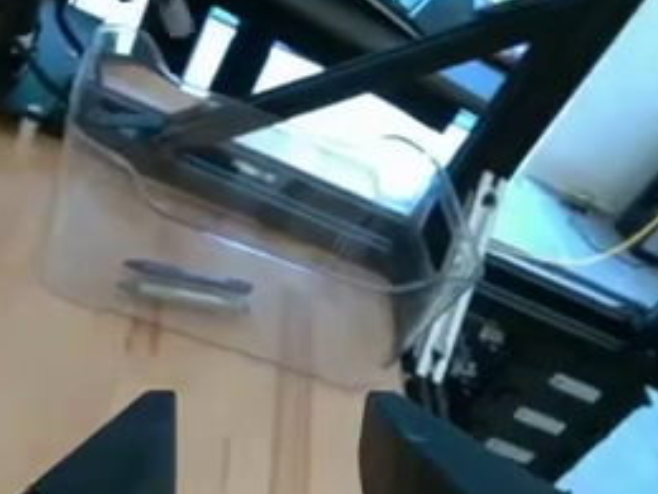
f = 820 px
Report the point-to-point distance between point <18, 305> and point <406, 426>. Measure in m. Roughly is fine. 0.39 m
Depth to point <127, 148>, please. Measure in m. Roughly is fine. 0.60 m
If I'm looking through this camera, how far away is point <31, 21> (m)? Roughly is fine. 0.57 m
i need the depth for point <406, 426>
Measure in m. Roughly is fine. 0.09 m
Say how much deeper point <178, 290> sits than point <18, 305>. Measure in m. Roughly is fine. 0.08 m
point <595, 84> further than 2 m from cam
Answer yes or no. Yes
